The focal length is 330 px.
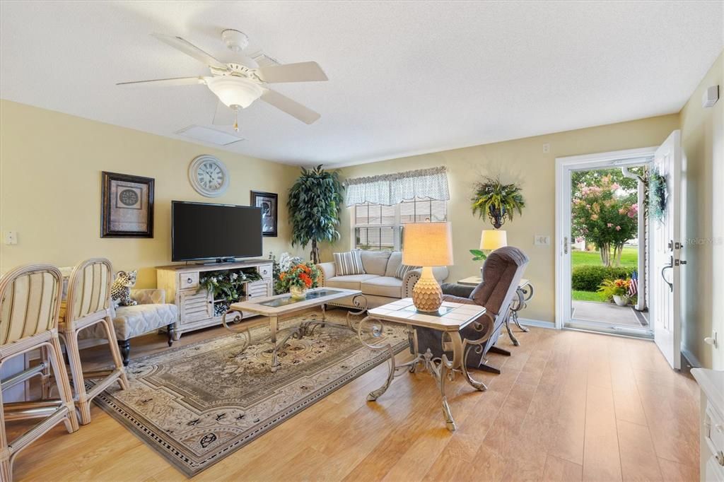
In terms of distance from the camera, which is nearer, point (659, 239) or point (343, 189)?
point (659, 239)

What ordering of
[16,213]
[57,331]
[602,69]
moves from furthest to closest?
[16,213]
[602,69]
[57,331]

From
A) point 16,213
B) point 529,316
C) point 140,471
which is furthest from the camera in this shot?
point 529,316

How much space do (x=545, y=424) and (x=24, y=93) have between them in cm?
497

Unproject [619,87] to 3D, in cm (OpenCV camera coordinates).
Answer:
(227, -135, 290)

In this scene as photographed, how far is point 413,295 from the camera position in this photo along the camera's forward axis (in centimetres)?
246

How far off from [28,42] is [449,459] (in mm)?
3680

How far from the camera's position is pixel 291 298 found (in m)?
3.51

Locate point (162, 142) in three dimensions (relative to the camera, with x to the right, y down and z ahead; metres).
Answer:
(-2.59, -1.28, 4.29)

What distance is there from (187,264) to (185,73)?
2562 mm

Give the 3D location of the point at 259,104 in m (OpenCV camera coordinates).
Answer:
(-1.03, -1.36, 3.28)

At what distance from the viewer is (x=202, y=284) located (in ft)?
13.6

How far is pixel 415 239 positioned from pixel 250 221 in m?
3.38

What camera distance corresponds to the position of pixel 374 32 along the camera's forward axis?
6.97 feet

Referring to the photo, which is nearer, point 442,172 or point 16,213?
point 16,213

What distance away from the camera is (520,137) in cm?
438

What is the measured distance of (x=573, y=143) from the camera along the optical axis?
407 cm

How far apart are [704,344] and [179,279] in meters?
5.15

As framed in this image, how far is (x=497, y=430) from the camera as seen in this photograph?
1.95 meters

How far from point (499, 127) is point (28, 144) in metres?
5.04

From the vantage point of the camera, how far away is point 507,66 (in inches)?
99.7

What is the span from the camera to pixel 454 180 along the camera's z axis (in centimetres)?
494

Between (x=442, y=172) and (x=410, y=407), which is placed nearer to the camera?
(x=410, y=407)
